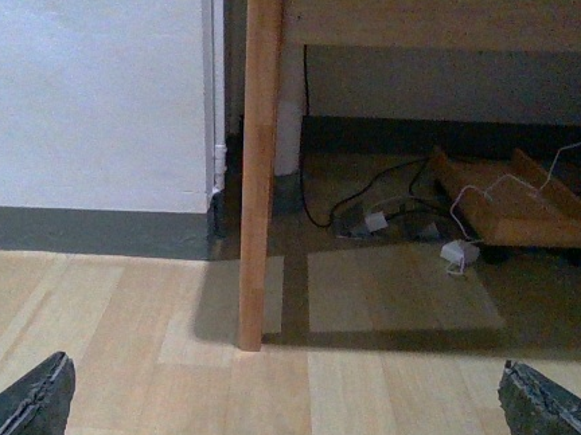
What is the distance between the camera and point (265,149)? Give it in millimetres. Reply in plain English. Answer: The range from the camera to point (265,149) is 749 mm.
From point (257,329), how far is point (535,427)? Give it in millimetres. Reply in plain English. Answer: Going straight from point (257,329) to point (535,427) covers 788 mm.
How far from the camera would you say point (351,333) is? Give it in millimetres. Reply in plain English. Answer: The distance between the lens and point (351,333) is 937 mm.
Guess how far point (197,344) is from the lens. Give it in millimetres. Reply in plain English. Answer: Measured from the camera, point (197,344) is 876 mm away.
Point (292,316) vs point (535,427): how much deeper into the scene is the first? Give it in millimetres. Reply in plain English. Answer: In this image, point (292,316) is behind point (535,427) by roughly 875 mm.
